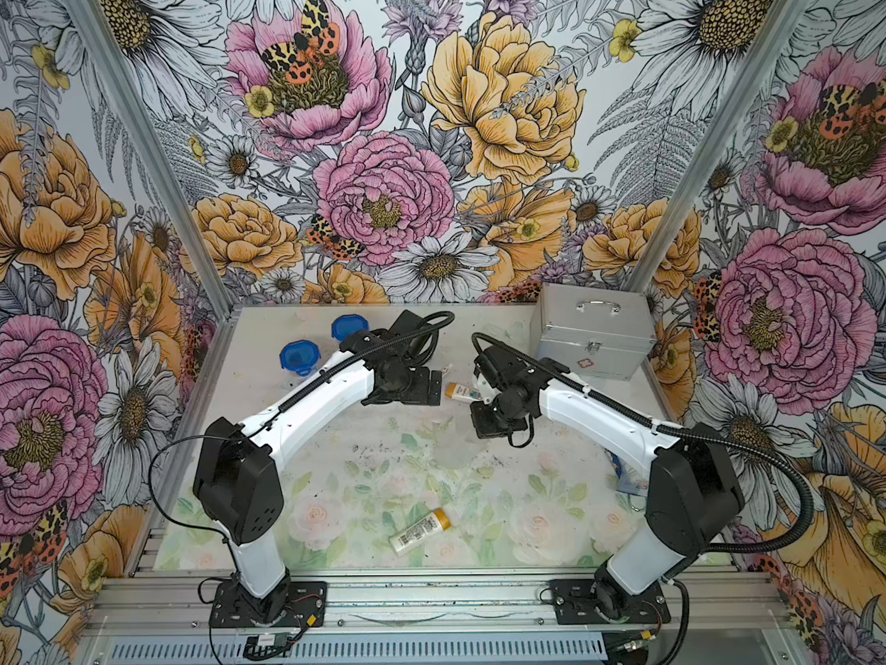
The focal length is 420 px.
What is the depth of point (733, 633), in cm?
76.3
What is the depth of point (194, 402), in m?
1.084
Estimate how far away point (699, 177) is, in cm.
94.7
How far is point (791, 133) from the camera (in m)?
0.739
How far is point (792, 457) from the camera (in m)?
0.741
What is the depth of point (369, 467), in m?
0.921
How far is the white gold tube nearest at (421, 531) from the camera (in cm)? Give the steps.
Physical size ≈ 12.3 cm
Edges: (393, 547), (449, 515)
Apparent size = √((449 − 393)² + (547 − 515)²) = 64 px
Depth = focal length × physical size ÷ apparent size = 420 × 12.3 ÷ 64 = 80.7 cm
